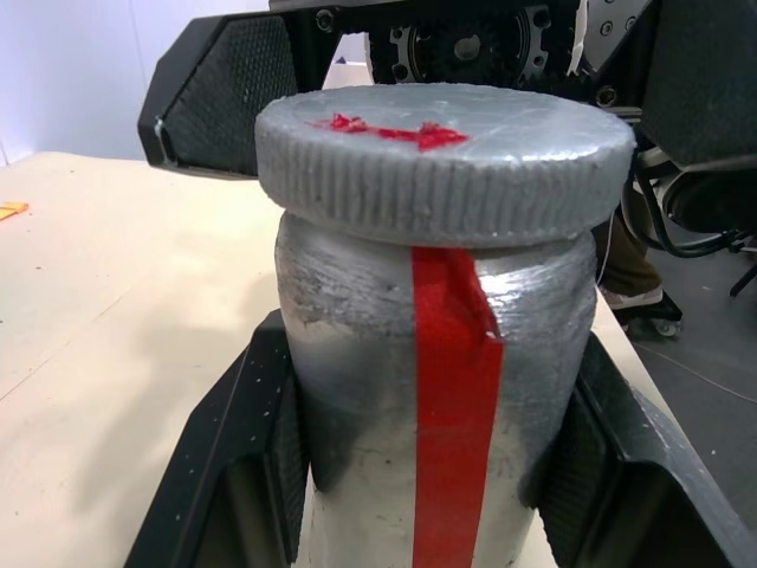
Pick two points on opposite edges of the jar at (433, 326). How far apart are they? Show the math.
Real span ≈ 4.1 cm
Edge pixels: (285, 326), (589, 326)
Span in pixels = 589 − 285 = 304 px
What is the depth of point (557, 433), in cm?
6.7
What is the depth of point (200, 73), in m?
0.073
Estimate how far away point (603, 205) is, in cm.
5.6
